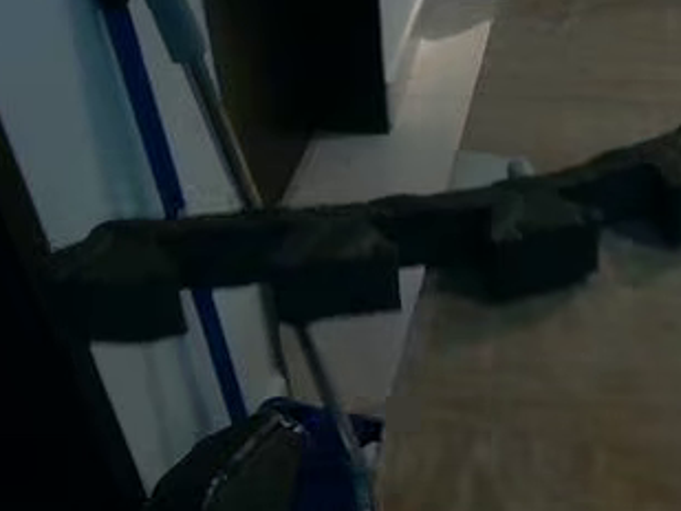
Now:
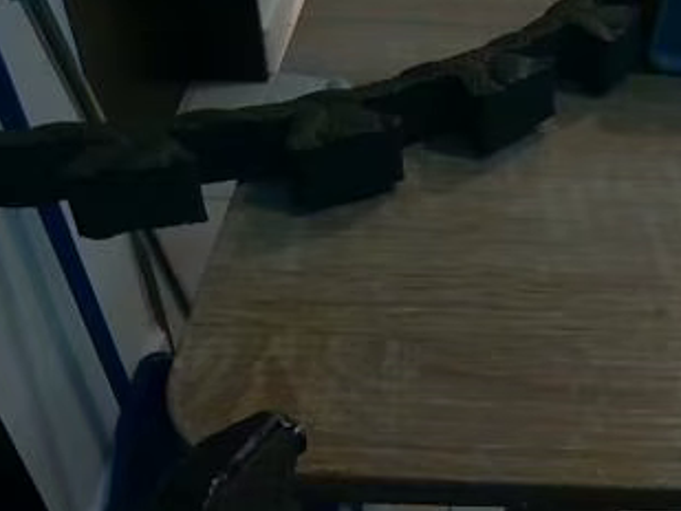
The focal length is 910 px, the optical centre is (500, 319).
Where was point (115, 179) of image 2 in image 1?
[317, 268]
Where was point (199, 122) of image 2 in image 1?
[393, 208]
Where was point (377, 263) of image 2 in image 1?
[577, 362]
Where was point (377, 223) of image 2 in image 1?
[573, 317]
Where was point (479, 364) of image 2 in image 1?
out of view
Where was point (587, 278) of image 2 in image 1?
out of view
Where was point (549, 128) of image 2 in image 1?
out of view
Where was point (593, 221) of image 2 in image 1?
out of view
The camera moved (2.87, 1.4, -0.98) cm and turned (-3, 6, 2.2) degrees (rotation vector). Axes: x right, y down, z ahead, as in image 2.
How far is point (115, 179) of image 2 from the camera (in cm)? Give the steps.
Same point in image 1: (317, 268)
Lens distortion: small
Corrected for the turn = (317, 268) rotated by (3, -6, -2.2) degrees = (212, 227)
Disparity in x = 212 - 115 = 97 px
Pixels from centre = 212 - 500 = -288 px
Depth = (focal length * move right - pixels from centre * move ahead) / disparity = (910 * 2.87 - (-288) * (-0.98)) / 97 = (2611.7 - 282.24) / 97 = 2329.46 / 97 = 24.0 cm
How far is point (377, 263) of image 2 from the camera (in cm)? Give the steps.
Same point in image 1: (577, 362)
Lens distortion: small
Corrected for the turn = (577, 362) rotated by (3, -6, -2.2) degrees = (482, 313)
Disparity in x = 482 - 377 = 105 px
Pixels from centre = 482 - 500 = -18 px
Depth = (focal length * move right - pixels from centre * move ahead) / disparity = (910 * 2.87 - (-18) * (-0.98)) / 105 = (2611.7 - 17.64) / 105 = 2594.06 / 105 = 24.7 cm
